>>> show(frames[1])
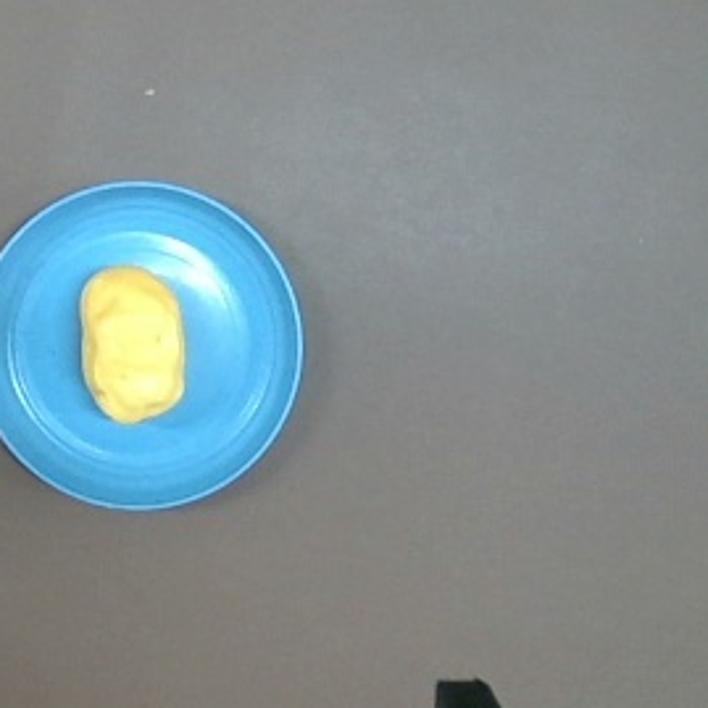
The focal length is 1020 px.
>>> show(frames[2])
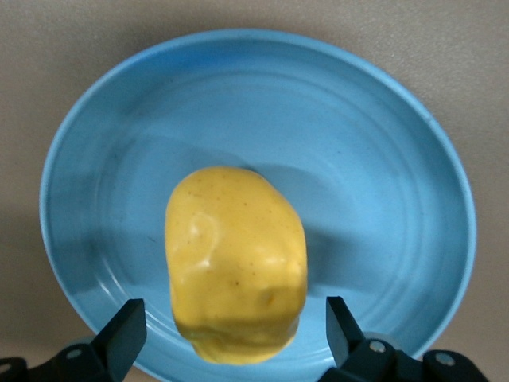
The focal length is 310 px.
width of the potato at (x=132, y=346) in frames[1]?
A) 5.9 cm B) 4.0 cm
A)

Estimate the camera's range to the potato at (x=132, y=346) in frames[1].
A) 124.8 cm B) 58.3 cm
B)

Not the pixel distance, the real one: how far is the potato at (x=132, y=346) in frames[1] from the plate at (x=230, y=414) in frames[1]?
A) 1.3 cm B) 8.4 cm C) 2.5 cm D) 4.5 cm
B)

